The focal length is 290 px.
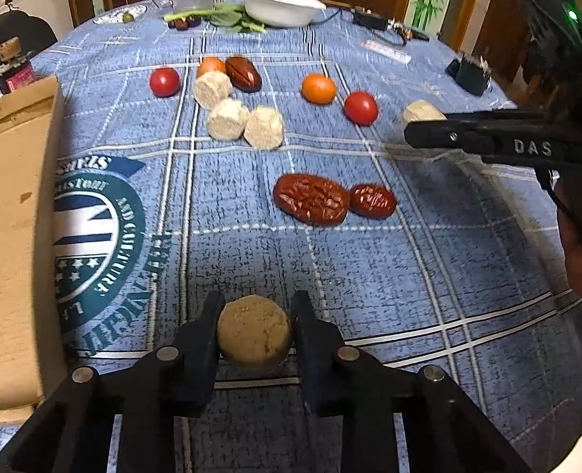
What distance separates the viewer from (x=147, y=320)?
0.405 ft

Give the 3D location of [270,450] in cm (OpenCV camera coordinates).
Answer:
(-0.5, 9.1, 9.7)

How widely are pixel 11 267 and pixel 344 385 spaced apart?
187mm

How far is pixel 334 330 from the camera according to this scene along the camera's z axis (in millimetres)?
94

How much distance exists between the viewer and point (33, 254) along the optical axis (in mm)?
92

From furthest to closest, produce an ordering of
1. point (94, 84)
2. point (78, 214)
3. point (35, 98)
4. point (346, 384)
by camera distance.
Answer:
1. point (94, 84)
2. point (35, 98)
3. point (78, 214)
4. point (346, 384)

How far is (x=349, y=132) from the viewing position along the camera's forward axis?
0.23 metres

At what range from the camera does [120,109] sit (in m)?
0.21

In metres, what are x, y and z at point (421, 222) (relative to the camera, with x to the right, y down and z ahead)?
(0.090, -0.008, 0.184)

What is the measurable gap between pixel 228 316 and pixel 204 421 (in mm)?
54

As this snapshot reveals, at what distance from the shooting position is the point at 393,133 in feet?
0.79

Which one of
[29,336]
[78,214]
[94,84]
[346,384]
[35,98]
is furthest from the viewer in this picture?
[94,84]

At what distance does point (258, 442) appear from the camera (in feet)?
0.32

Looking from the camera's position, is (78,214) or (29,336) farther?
(78,214)

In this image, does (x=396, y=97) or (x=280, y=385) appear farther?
(x=396, y=97)

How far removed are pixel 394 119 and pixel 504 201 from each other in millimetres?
135

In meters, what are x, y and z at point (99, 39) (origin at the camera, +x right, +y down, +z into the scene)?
(-0.309, -0.331, 0.314)

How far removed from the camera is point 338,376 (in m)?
0.07

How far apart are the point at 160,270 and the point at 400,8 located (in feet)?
3.62

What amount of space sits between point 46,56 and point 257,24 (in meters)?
0.37

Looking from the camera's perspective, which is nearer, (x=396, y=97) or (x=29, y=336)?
(x=29, y=336)

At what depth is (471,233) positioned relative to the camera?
186mm

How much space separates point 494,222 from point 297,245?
17.1 centimetres
